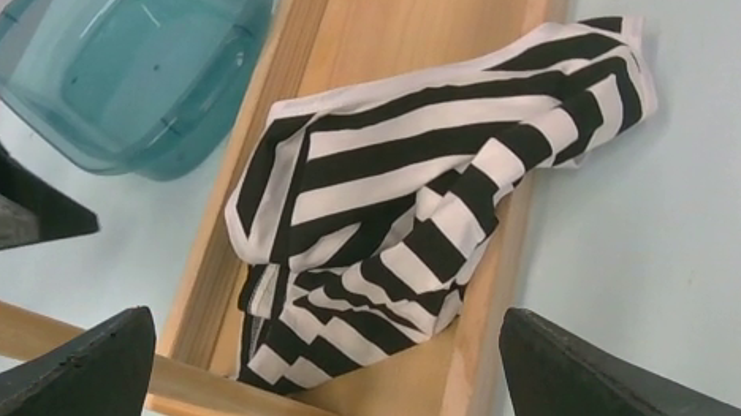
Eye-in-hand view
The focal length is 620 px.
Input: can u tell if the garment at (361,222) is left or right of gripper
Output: right
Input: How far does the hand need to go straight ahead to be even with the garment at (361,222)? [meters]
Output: 0.172 meters
